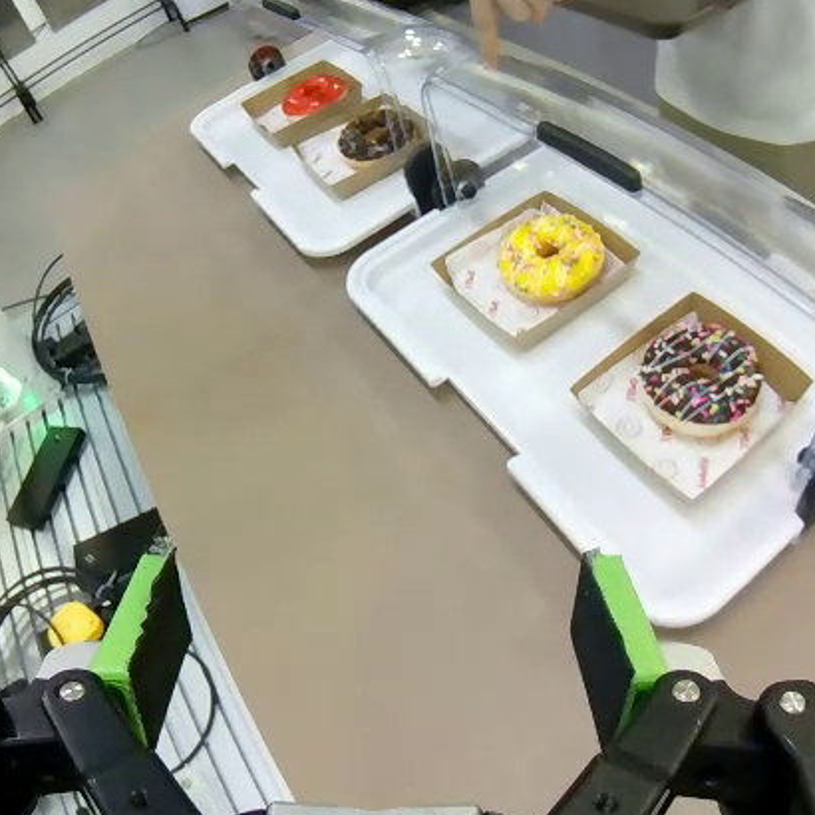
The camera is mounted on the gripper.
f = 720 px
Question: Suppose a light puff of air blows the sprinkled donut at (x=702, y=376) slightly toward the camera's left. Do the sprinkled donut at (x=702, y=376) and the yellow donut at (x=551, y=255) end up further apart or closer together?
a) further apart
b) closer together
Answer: b

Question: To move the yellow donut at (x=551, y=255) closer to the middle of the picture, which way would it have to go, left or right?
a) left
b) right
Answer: a

